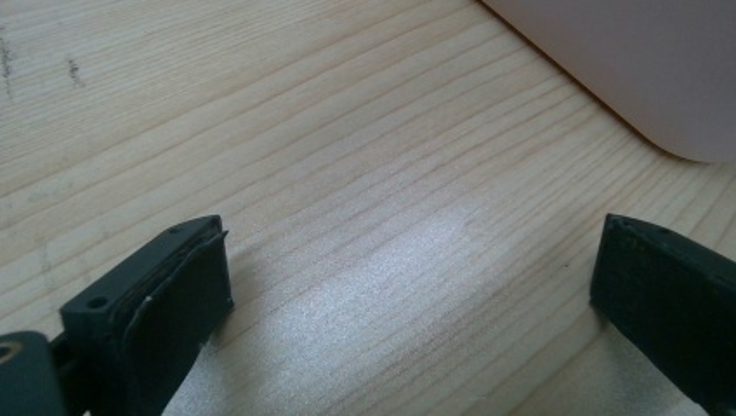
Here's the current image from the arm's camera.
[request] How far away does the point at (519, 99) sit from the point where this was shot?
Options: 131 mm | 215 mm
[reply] 131 mm
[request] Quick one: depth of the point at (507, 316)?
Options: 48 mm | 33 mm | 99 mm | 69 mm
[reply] 99 mm
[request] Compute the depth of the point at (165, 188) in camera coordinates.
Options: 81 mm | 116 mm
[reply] 116 mm
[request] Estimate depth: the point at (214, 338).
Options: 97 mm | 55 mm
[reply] 97 mm
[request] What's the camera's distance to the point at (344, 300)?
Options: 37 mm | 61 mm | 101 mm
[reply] 101 mm
